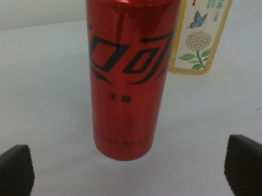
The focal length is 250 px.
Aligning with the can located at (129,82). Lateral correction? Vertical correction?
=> Right: 0.3 cm; up: 2.5 cm.
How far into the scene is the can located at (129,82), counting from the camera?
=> 15.9 cm.
